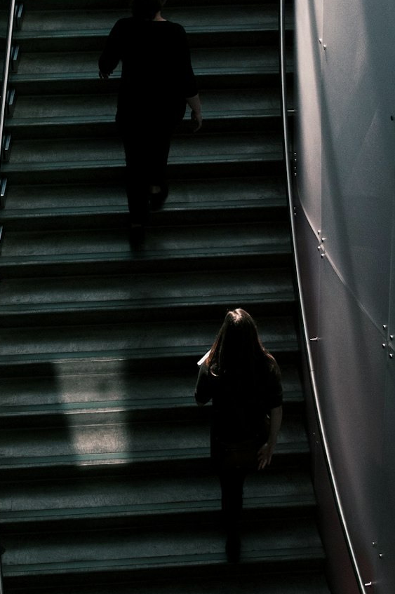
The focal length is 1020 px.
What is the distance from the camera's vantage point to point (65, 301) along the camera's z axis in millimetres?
6595

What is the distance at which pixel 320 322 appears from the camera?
5881 mm

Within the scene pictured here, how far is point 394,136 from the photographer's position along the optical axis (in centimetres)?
444

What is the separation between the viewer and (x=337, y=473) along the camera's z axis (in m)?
5.59

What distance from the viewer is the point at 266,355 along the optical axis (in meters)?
5.13

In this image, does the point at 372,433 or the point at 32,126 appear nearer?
the point at 372,433

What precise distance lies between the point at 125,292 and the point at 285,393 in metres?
1.22

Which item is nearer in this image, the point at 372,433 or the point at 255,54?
the point at 372,433

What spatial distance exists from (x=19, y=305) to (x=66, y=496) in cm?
130

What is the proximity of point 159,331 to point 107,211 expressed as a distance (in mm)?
896

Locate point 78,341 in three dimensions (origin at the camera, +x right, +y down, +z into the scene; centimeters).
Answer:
(-76, 28, 649)

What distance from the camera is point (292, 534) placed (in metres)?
6.06

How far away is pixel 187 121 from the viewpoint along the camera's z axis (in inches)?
279

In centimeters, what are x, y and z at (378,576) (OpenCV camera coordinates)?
(89, 138, 505)

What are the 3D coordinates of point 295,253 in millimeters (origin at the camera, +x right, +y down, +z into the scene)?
(616, -275, 6476)

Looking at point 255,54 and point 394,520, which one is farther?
point 255,54

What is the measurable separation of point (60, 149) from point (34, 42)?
2.85 feet

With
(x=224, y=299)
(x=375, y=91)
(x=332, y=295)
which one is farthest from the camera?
(x=224, y=299)

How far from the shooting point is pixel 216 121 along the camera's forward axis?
7.01 meters

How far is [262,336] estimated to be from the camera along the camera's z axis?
657cm

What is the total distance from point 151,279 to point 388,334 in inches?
93.5

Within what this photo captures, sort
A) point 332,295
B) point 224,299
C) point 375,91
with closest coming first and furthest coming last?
point 375,91 → point 332,295 → point 224,299

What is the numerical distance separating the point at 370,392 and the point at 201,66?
3210 mm
